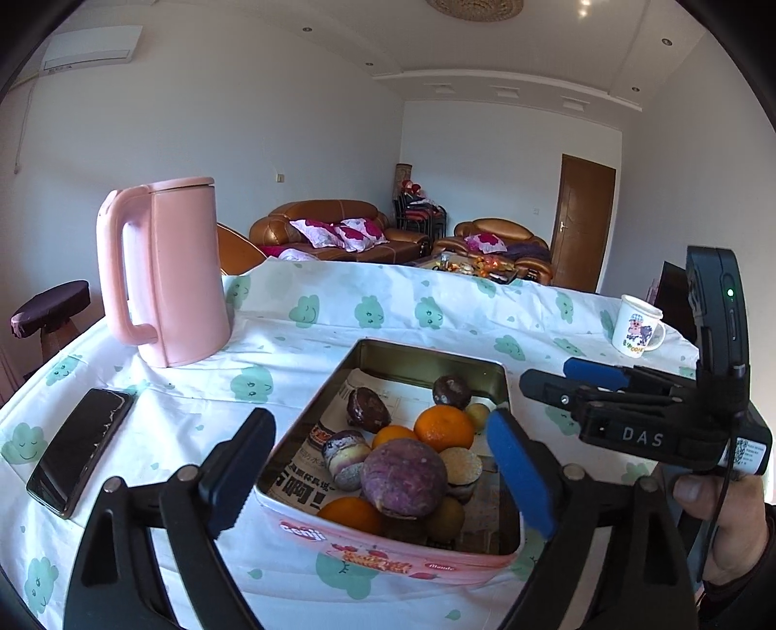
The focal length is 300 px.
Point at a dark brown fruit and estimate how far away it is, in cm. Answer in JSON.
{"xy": [451, 390], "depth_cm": 25.9}
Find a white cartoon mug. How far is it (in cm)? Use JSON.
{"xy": [631, 322], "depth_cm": 39.2}
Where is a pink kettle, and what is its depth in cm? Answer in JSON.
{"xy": [165, 252], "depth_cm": 24.8}
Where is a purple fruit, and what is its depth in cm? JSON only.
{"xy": [402, 475], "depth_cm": 14.2}
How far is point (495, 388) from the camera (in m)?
0.273
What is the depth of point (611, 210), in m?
3.065
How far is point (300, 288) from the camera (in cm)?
44.0
